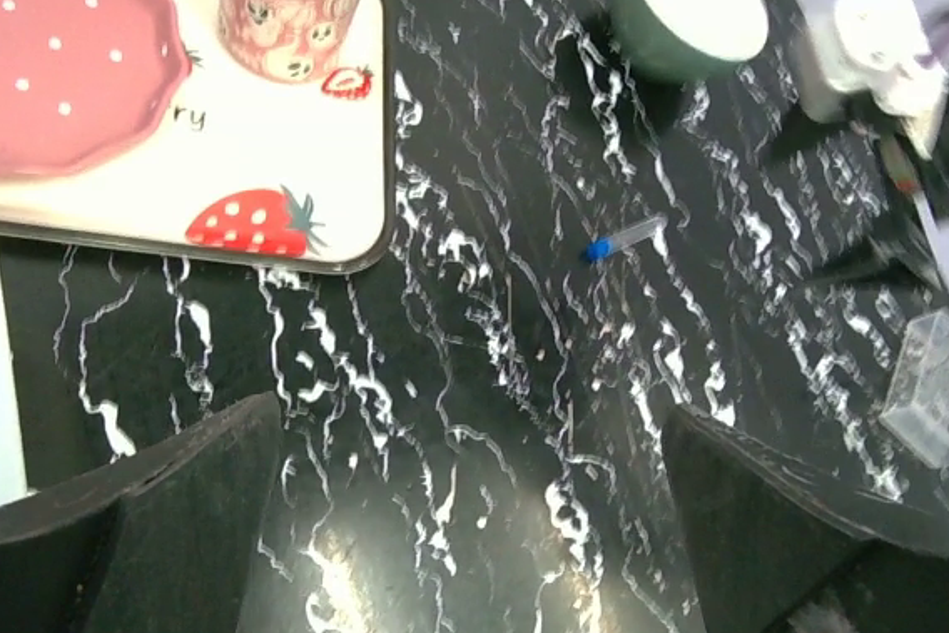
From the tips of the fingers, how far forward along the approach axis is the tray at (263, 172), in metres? 0.272
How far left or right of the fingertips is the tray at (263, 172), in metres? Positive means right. -0.144
